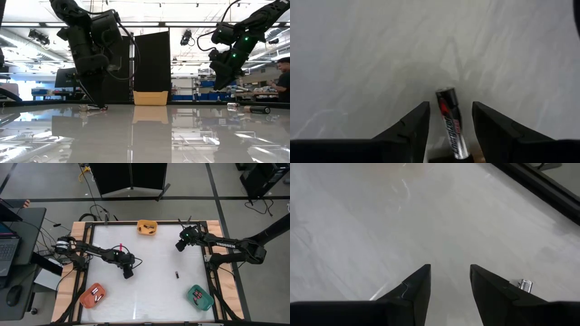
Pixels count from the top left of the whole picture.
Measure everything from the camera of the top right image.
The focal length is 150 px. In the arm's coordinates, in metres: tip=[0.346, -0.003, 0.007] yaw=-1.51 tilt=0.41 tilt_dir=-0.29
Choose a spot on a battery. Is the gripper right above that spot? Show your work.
Battery: at (449, 122)
Going straight down, the gripper lands at: (449, 108)
Gap right in the image ≈ -0.001 m
Gap up in the image ≈ -0.008 m
Image right, in the arm's axes = (cos(yaw), sin(yaw)) = (cos(-1.51), sin(-1.51)) = (0.061, -0.998)
Image up, in the arm's axes = (-sin(yaw), cos(yaw)) = (0.998, 0.061)
Move = gap right × image right + gap up × image up = -0.001 × (0.061, -0.998) + (-0.008) × (0.998, 0.061) = (-0.008, 0.001) m
New position = tip + move = (0.346, -0.003) + (-0.008, 0.001) = (0.338, -0.002) m
Distance to move = √((-0.008)² + 0.001²) = 0.008 m
Lined up (within 0.02 m)? 0.008 < 0.02, so yes
